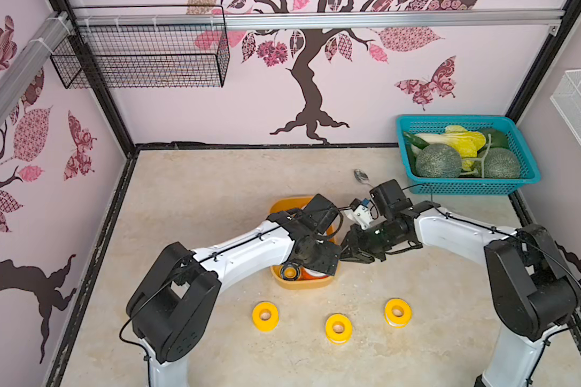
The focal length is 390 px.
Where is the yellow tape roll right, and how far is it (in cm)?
(397, 312), 89.1 cm
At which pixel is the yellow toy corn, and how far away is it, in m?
(468, 144), 1.109 m
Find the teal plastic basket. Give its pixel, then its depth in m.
(529, 174), 1.044 m
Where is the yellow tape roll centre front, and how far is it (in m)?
(343, 337), 0.848 m
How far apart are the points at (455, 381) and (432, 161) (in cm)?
52.1
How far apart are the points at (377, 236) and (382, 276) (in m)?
0.183
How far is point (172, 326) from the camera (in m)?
0.479
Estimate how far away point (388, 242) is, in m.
0.807
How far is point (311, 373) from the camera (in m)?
0.814
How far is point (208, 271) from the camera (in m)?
0.500
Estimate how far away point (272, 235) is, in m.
0.619
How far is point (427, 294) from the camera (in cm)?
92.7
